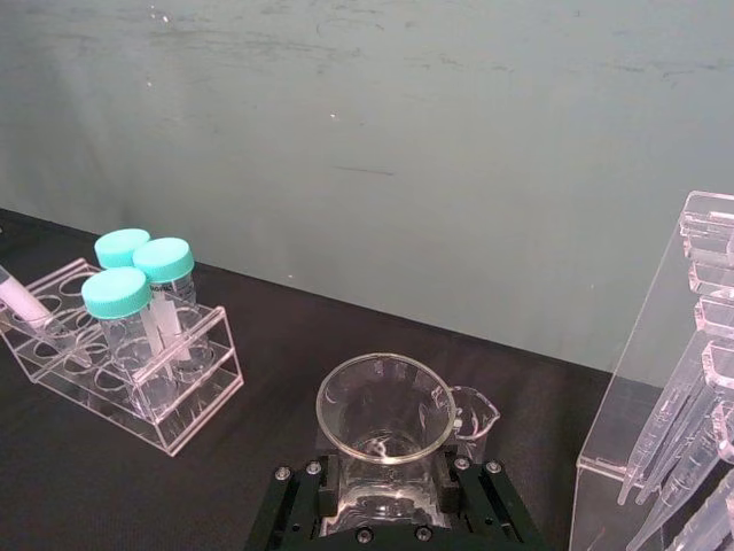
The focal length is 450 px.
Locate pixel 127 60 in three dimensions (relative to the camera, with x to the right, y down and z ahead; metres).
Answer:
(-0.451, -0.412, 0.850)

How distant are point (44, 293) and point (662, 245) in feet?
2.406

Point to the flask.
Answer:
(473, 417)

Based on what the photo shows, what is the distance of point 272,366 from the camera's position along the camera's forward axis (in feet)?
1.201

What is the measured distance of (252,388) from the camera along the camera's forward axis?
34.8 cm

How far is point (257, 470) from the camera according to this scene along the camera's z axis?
291 millimetres

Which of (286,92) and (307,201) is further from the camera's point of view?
(307,201)

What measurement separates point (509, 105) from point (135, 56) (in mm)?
688

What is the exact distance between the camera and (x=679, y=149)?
0.560 metres

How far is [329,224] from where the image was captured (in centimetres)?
87.2

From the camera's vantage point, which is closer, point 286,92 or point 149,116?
point 286,92

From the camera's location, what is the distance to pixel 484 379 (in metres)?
0.350

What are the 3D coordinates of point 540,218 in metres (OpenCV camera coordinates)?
(0.269, -0.090, 0.692)

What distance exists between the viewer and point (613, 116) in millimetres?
571

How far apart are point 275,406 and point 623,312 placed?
2.051 feet

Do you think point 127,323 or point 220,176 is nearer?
point 127,323

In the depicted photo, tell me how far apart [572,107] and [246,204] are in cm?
62.8

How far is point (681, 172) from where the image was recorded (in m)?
0.573
